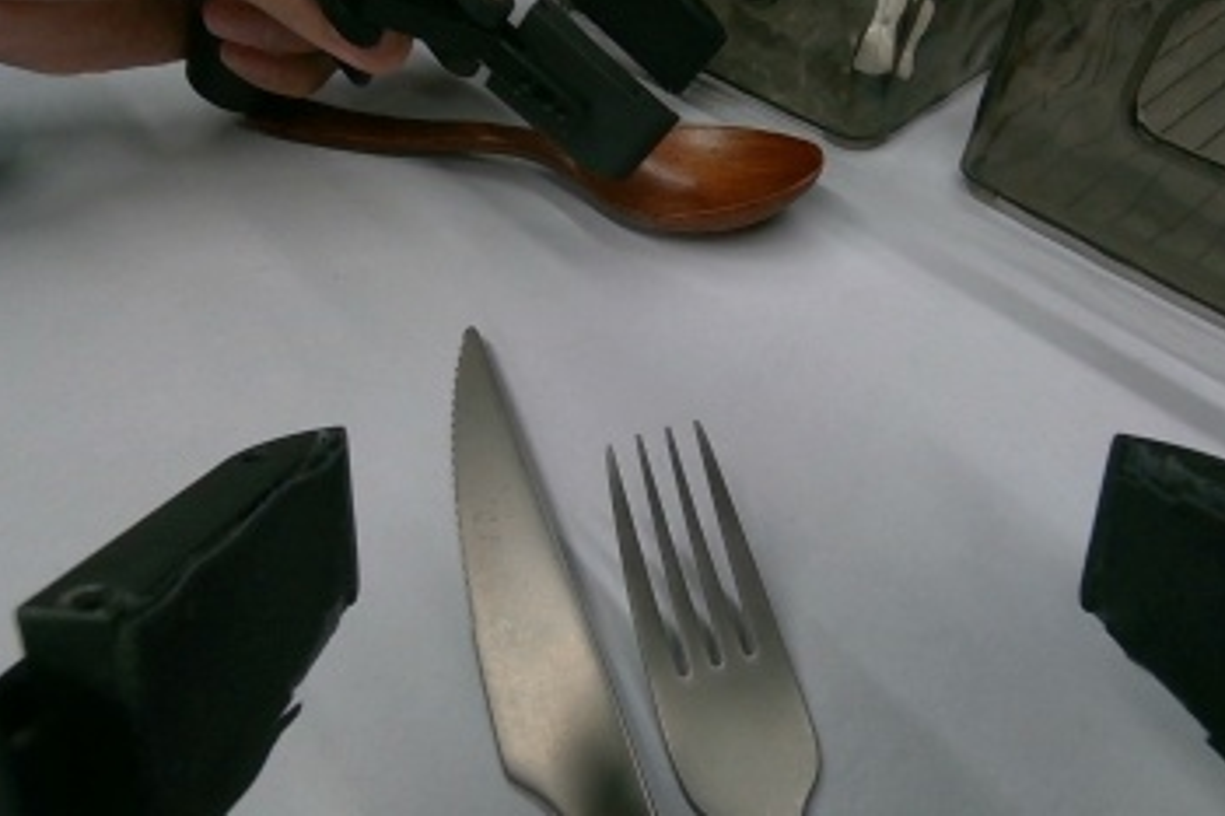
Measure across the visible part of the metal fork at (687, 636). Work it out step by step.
Actual size ≈ 2.3 cm
Endpoints: (643, 651), (769, 609)
Size in the image = √((769 − 643)² + (651 − 609)²) = 133 px
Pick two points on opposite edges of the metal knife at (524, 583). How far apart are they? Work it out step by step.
Actual size ≈ 1.8 cm
Endpoints: (470, 602), (566, 569)
Size in the image = √((566 − 470)² + (602 − 569)²) = 102 px
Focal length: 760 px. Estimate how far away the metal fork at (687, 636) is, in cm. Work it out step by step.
Distance from the camera = focal length × actual size / size in the image = 760 × 2.3 / 133 = 13.1 cm
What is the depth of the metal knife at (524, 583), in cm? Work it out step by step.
Distance from the camera = focal length × actual size / size in the image = 760 × 1.8 / 102 = 13.4 cm
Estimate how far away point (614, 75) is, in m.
0.166
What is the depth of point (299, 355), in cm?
18.0
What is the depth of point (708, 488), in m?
0.150
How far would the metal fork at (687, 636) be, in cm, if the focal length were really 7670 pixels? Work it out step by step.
Distance from the camera = focal length × actual size / size in the image = 7670 × 2.3 / 133 = 132.6 cm
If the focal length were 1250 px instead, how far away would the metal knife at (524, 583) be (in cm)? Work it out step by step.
Distance from the camera = focal length × actual size / size in the image = 1250 × 1.8 / 102 = 22.1 cm
